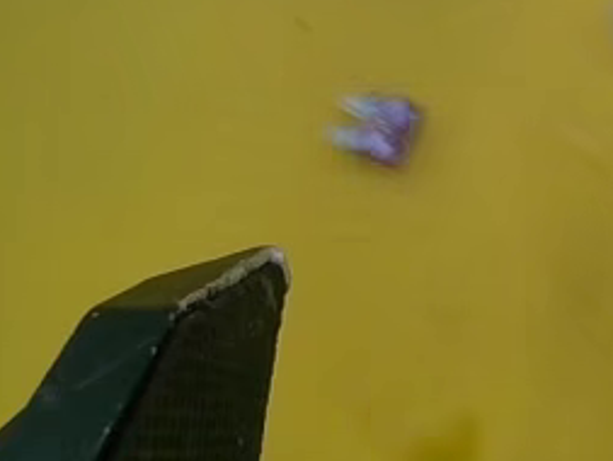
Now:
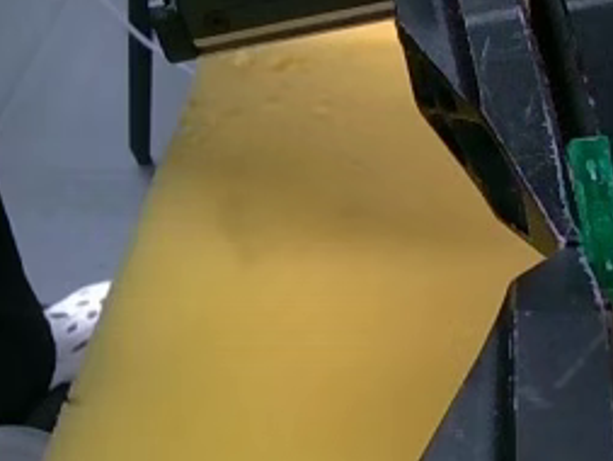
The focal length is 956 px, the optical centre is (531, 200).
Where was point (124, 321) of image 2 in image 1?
out of view
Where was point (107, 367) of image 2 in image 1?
out of view
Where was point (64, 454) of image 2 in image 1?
out of view
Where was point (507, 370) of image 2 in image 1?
on the gripper
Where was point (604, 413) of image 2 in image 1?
on the gripper
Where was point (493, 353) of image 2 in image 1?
on the gripper
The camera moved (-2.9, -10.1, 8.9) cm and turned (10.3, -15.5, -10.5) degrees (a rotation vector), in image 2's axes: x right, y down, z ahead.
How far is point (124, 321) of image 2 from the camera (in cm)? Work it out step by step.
In image 1: out of view, so can't triangulate
Estimated depth: about 24.7 cm
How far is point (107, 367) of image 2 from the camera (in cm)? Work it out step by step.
In image 1: out of view, so can't triangulate
Estimated depth: about 23.7 cm
